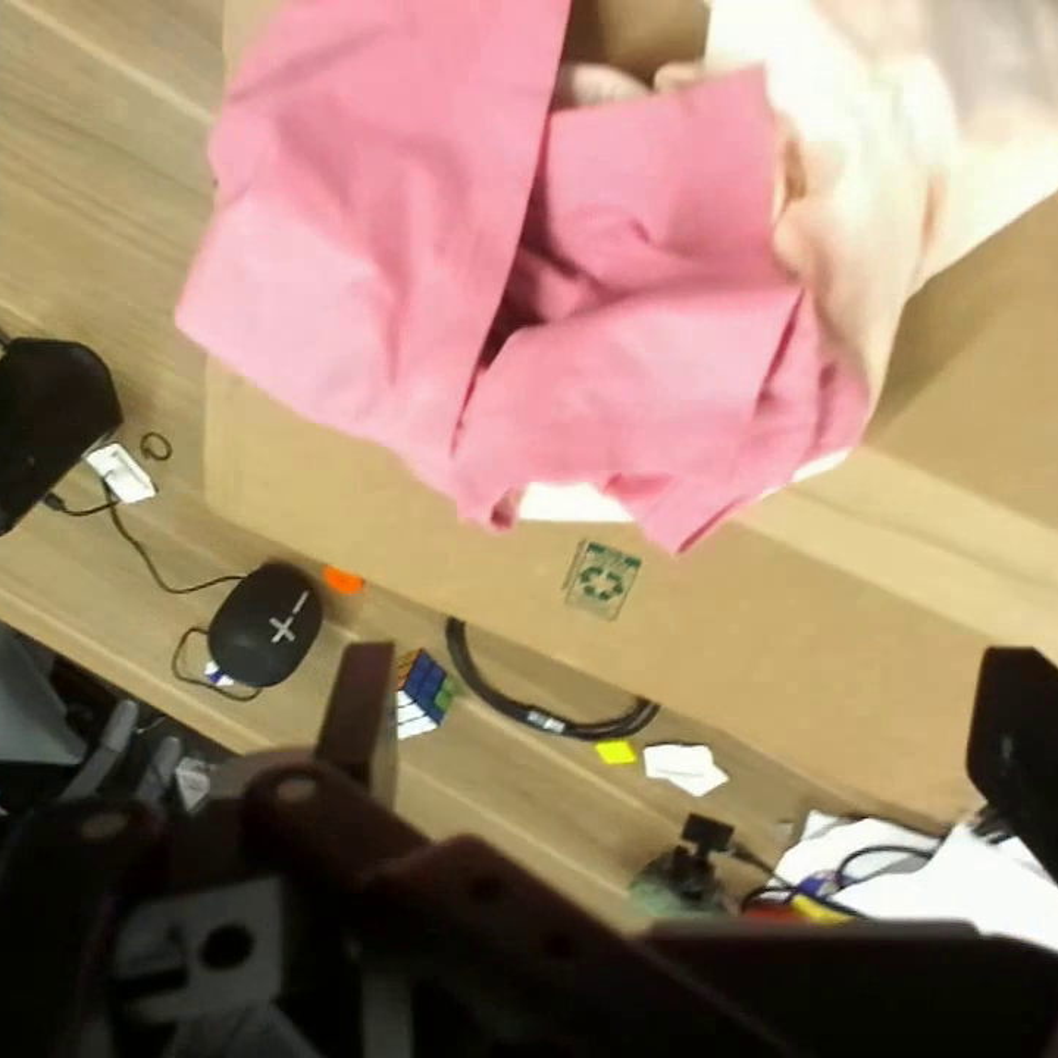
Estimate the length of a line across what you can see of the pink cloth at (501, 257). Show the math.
Real size ≈ 21.0 cm
Endpoints: (217, 201), (816, 319)
Size in pixels = √((816 − 217)² + (319 − 201)²) = 611 px
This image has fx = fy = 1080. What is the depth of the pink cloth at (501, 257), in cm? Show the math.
Depth = focal length × real size ÷ size in pixels = 1080 × 21.0 ÷ 611 = 37.1 cm
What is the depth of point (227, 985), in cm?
11.3
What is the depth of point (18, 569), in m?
1.24
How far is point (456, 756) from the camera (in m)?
1.19
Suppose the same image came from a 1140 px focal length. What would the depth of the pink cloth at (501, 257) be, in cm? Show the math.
Depth = focal length × real size ÷ size in pixels = 1140 × 21.0 ÷ 611 = 39.2 cm
